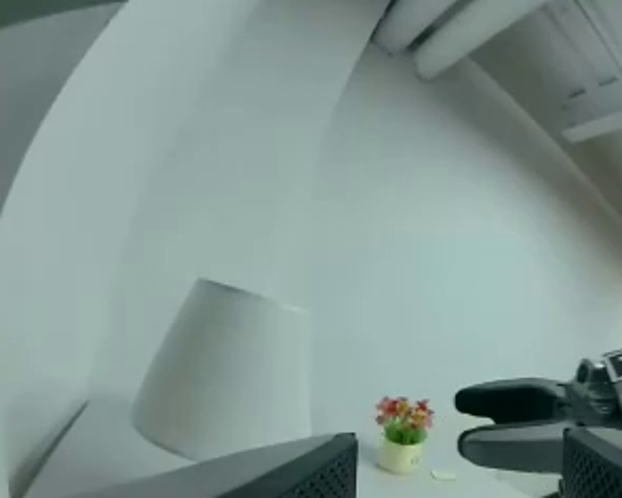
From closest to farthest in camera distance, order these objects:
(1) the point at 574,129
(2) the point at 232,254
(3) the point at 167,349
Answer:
(3) the point at 167,349 < (2) the point at 232,254 < (1) the point at 574,129

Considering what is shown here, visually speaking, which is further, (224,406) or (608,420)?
(224,406)

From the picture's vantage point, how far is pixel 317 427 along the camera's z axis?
1.16 m

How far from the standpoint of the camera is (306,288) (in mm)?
1213

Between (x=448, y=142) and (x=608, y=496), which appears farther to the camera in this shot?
(x=448, y=142)

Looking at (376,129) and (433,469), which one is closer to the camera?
(433,469)

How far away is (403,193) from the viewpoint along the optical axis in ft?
4.48

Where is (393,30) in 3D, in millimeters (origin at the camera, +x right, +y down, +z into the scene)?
(292, -1002, 1290)

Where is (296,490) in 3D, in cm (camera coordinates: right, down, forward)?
(-0.9, 6.4, 7.8)

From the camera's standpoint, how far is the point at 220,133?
973mm

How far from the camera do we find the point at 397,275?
131.9 centimetres

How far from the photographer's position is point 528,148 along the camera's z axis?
1638 millimetres

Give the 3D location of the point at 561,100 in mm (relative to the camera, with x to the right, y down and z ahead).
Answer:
(1670, -1141, 1672)

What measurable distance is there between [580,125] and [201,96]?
2.13 m

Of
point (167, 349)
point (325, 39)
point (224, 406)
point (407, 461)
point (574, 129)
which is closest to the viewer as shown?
point (224, 406)

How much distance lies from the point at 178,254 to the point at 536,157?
2013 mm

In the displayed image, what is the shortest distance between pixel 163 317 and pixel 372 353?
2.523ft

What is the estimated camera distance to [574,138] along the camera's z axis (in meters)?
1.60

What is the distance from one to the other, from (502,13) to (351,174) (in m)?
0.90

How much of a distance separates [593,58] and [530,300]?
5.329 feet

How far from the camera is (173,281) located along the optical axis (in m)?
0.91

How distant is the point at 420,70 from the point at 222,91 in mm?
995

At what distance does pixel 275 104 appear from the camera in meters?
1.03
